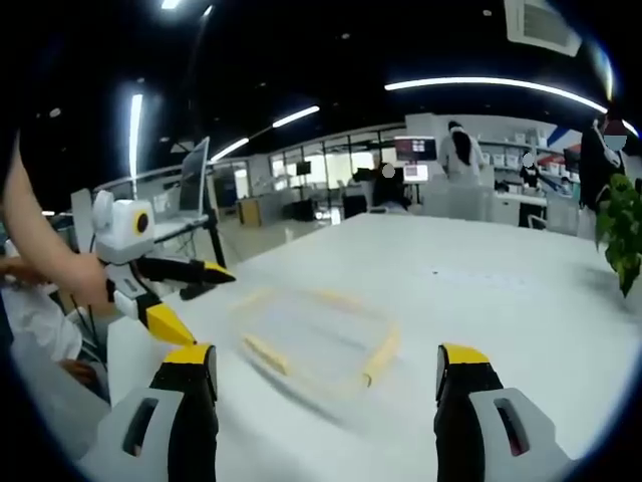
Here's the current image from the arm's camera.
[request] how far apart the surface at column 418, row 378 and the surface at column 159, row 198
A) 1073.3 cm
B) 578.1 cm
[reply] B
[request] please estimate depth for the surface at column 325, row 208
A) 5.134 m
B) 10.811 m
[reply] A
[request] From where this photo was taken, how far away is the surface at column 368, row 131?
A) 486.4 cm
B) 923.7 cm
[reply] A
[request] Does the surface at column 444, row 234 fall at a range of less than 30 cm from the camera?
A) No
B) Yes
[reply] A
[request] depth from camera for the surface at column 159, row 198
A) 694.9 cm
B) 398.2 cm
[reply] B
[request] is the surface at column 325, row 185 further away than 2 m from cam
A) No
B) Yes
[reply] B
